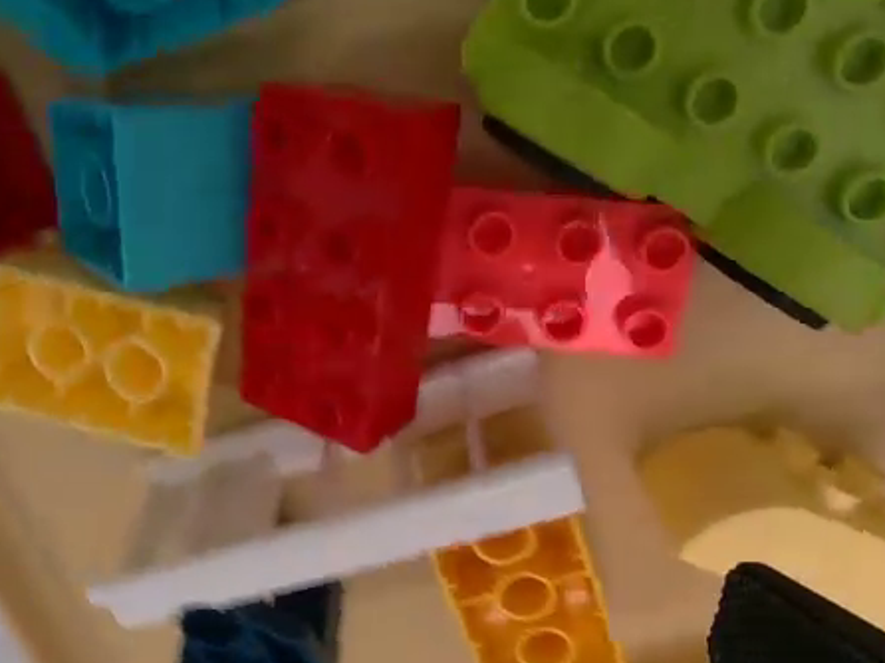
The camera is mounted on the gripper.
A point further along the ray from the glossy red brick near (348, 265) past the small orange brick near (536, 618) lies on which side of the small orange brick near (536, 618), left or right? Answer in JSON.

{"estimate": "right"}

If this camera image were flipped horizontally twice, which side of the yellow brick near (96, 356) would the glossy red brick near (348, 265) be on: right or left? Answer in JSON.

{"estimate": "right"}

If the photo were flipped upside down, which of the dark navy block near (260, 652) or the glossy red brick near (348, 265) would end up nearer the bottom edge? Answer in JSON.

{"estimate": "the glossy red brick"}

Counting objects from the left edge of the photo, would the small orange brick near (536, 618) be counted before the dark navy block near (260, 652)? Answer in JSON.

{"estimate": "no"}

Which gripper side, left or right, should face away from the yellow brick near (96, 356) for a sideways push, as the camera sees it? Answer in JSON.

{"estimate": "right"}

Would it be wrong to deny that the pinkish-red studded brick near (562, 268) is to the left of the pale-yellow curved block near (800, 525), from the camera's perspective? Answer in JSON.

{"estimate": "yes"}

